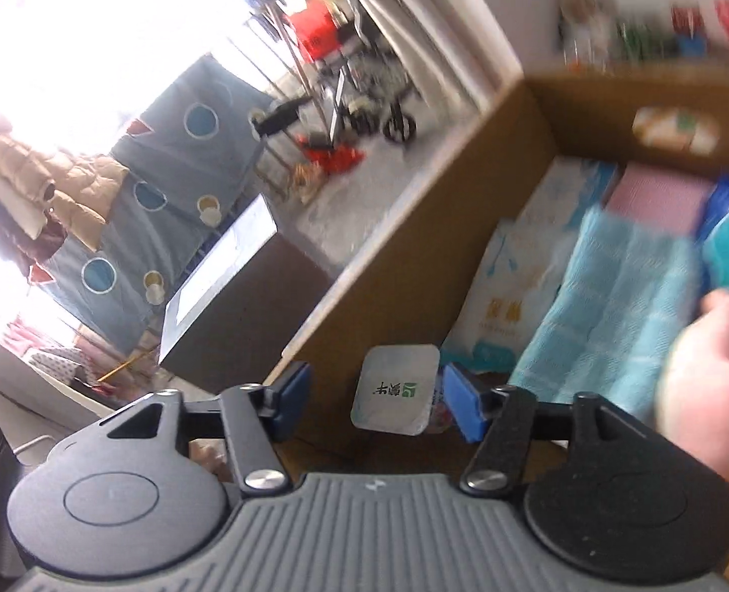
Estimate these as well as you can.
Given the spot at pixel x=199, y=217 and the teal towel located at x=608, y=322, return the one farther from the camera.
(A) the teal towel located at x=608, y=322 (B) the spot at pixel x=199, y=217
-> (B)
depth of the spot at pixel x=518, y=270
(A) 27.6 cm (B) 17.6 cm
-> (A)
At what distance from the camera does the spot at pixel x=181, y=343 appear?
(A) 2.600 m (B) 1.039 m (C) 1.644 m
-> (B)
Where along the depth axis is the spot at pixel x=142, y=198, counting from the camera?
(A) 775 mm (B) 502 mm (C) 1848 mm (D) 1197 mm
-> (C)
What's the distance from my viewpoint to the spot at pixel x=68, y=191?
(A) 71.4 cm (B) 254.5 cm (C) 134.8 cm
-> (C)
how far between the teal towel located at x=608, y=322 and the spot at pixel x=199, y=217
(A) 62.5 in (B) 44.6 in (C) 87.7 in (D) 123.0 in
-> (C)
